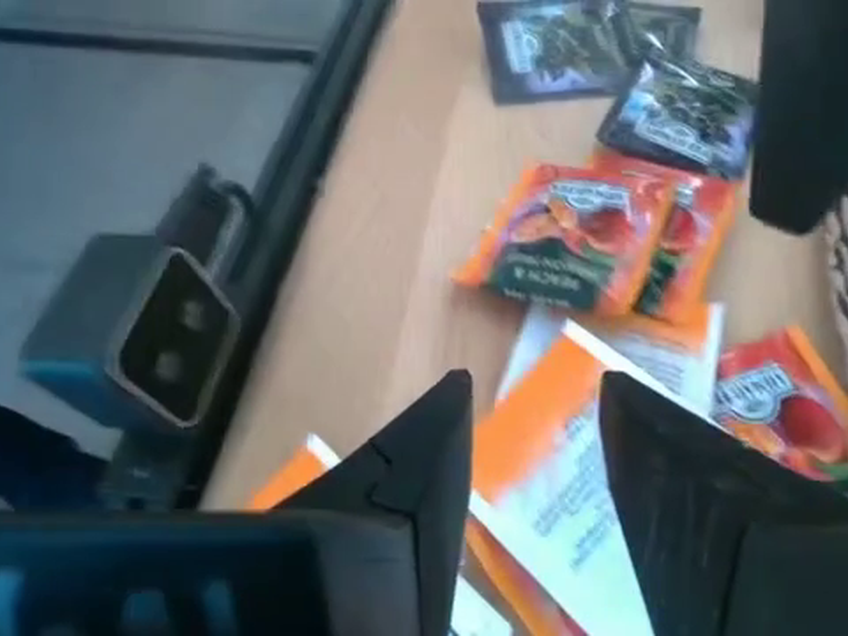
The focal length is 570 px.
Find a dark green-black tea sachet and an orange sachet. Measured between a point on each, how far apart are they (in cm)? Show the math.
Dark green-black tea sachet: pixel (557, 59), depth ≈ 27.5 cm
Orange sachet: pixel (564, 248), depth ≈ 21.0 cm
Gap in the image plane ≈ 9.9 cm
Depth gap = 27.5 - 21.0 = 6.5 cm
Distance = √(gap in the image plane² + depth gap²) = √(9.9² + 6.5²) = 11.8 cm
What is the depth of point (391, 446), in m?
0.075
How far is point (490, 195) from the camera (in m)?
0.238
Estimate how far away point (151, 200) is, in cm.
132.3
